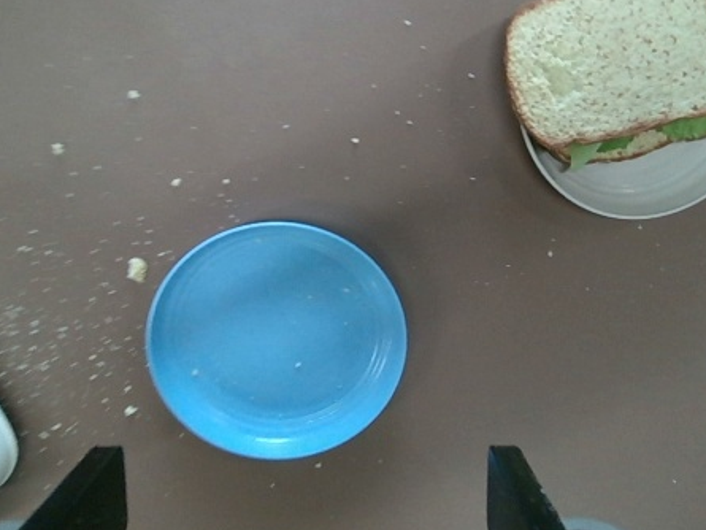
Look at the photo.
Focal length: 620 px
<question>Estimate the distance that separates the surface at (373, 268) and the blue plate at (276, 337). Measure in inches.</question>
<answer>3.8 in</answer>
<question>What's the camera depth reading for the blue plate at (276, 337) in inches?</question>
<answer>19.4 in</answer>
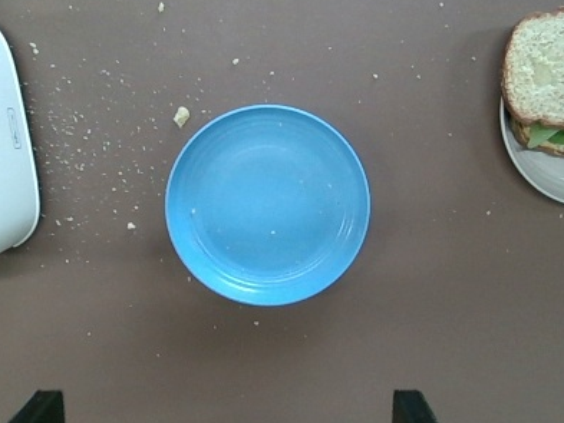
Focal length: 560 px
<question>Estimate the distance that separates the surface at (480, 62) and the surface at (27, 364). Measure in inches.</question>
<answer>22.0 in</answer>
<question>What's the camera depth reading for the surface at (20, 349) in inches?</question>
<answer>22.9 in</answer>
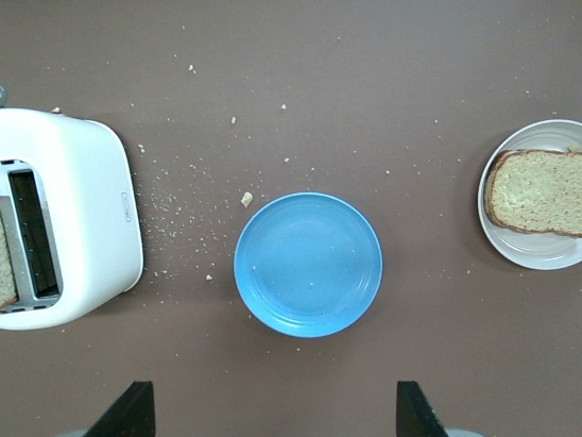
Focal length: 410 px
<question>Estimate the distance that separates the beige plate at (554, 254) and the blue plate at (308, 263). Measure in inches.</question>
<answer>13.4 in</answer>
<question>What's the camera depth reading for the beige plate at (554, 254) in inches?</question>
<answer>21.7 in</answer>
